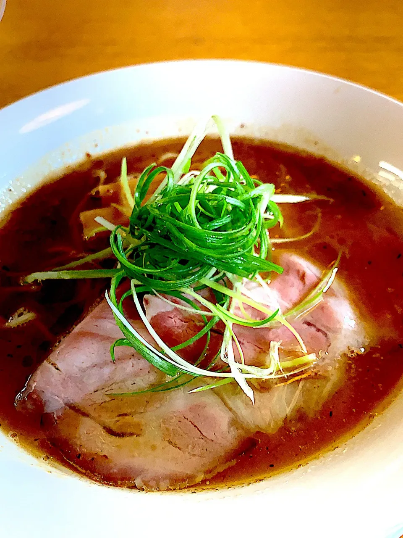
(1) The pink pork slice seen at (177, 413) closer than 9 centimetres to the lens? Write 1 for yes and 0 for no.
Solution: 0
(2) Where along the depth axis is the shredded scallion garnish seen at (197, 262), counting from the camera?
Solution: ~21.1 centimetres
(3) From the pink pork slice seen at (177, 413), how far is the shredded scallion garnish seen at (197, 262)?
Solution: ~5.2 centimetres
